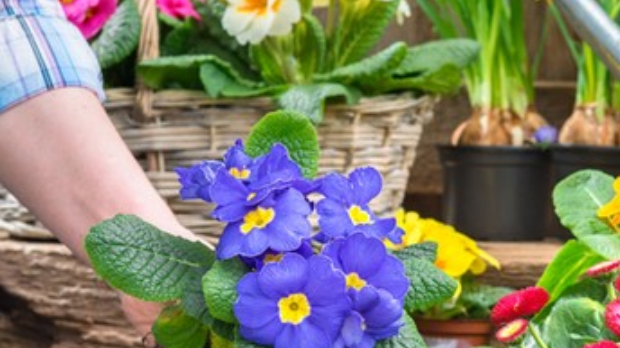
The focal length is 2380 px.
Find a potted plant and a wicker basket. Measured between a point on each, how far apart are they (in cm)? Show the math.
Potted plant: at (278, 282), depth ≈ 114.6 cm
Wicker basket: at (220, 123), depth ≈ 168.8 cm
Gap in the image plane ≈ 11.1 cm
Depth gap = 168.8 - 114.6 = 54.2 cm
Distance = √(gap in the image plane² + depth gap²) = √(11.1² + 54.2²) = 55.3 cm
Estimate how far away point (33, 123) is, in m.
1.30
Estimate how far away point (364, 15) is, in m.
1.72
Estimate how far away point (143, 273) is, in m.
1.19
